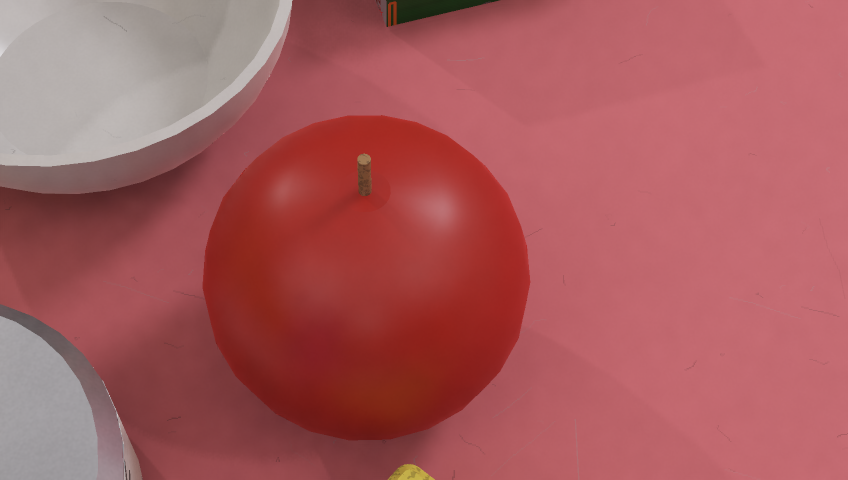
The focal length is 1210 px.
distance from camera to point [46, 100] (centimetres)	32
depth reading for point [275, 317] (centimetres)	23
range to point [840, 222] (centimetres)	31
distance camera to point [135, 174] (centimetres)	28
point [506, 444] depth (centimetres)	27
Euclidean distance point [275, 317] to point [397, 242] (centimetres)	3
